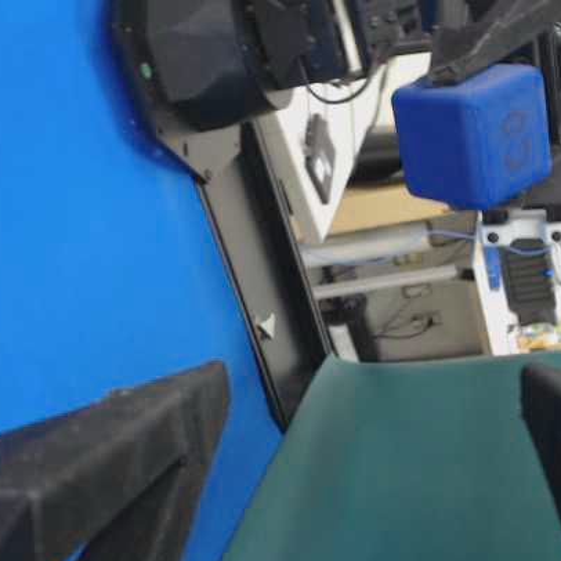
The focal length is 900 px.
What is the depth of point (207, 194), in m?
0.760
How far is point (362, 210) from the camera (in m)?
2.497
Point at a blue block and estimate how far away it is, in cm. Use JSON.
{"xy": [474, 137], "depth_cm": 29.4}
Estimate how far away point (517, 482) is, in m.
0.769
